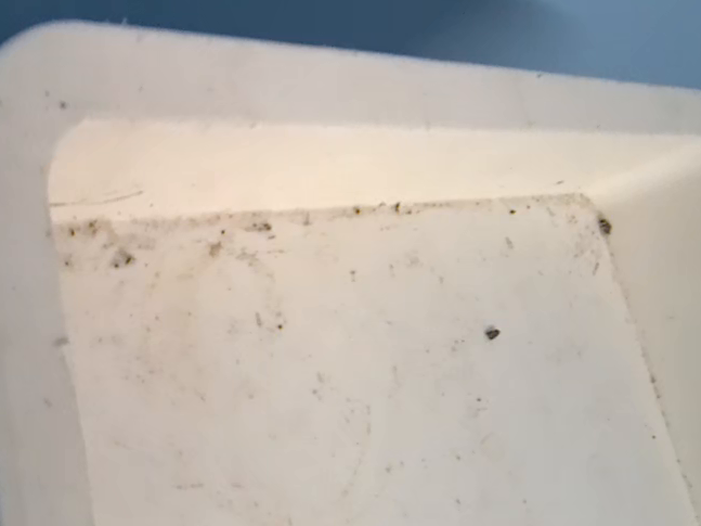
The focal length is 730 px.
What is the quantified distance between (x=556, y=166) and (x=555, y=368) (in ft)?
0.18

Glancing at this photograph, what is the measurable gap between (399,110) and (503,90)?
0.126ft

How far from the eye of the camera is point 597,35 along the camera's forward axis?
375 mm

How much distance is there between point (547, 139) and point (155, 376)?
11.3 cm

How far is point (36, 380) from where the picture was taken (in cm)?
8.7

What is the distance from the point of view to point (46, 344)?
8.9 centimetres

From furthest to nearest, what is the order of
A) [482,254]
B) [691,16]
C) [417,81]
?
[691,16]
[482,254]
[417,81]

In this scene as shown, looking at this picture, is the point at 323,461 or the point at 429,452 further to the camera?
the point at 429,452

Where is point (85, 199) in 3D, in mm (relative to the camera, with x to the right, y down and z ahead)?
(-46, -11, 125)

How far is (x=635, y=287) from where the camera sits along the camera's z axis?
28.5 centimetres

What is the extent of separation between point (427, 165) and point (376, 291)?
0.099 feet

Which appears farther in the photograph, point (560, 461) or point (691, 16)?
point (691, 16)

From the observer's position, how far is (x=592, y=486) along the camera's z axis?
0.797ft

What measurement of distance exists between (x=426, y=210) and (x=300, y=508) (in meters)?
0.09

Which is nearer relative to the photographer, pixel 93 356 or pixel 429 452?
pixel 93 356

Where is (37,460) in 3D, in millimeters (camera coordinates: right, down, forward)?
(-38, 24, 85)

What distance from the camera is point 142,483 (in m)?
0.13

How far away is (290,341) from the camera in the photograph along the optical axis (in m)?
0.17

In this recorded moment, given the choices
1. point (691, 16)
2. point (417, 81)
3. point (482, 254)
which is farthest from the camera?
point (691, 16)

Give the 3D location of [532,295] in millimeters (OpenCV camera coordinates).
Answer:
(47, 10, 245)

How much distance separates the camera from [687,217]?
28.0 cm

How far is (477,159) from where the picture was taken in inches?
7.77
